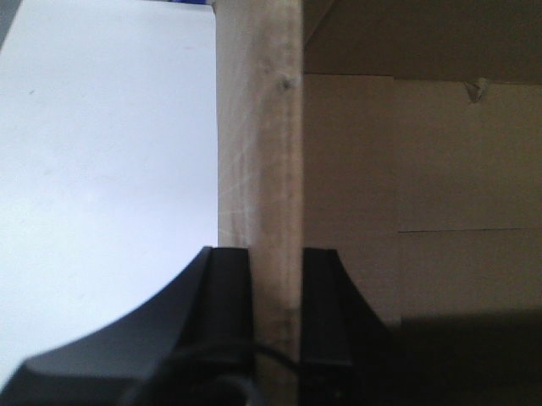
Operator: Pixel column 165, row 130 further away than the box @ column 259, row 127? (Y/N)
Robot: Y
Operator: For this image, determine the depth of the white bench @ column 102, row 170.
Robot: 47.8cm
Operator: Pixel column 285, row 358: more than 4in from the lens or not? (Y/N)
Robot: N
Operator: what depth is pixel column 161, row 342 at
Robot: 6.5cm
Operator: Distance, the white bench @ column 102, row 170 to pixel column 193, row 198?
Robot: 11.1cm
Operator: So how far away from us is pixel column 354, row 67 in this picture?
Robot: 32.9cm
